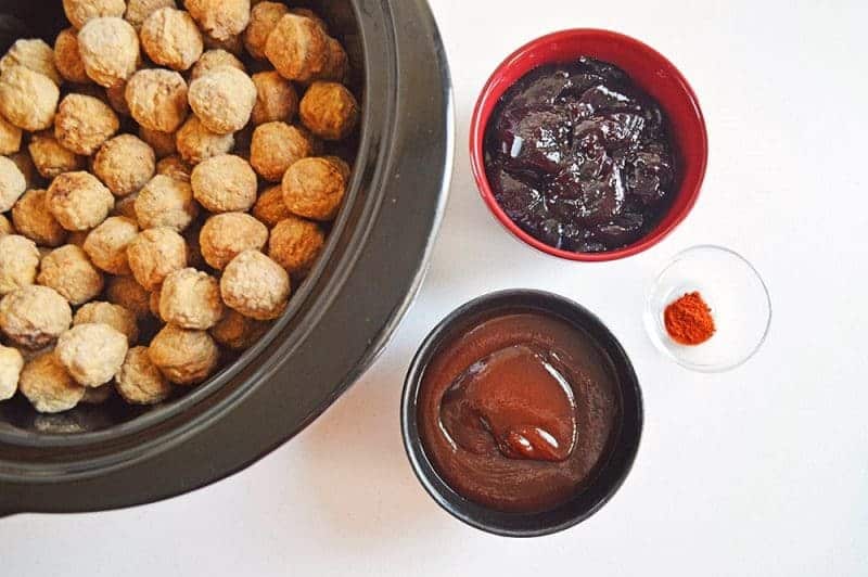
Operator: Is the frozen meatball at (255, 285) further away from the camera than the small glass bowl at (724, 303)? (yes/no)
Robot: No.
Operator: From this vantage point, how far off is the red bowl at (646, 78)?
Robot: 0.594 metres.
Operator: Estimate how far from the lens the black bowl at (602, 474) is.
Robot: 0.585 metres.
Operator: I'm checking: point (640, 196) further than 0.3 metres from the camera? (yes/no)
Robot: Yes.
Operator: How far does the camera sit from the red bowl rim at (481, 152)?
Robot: 0.580 metres.
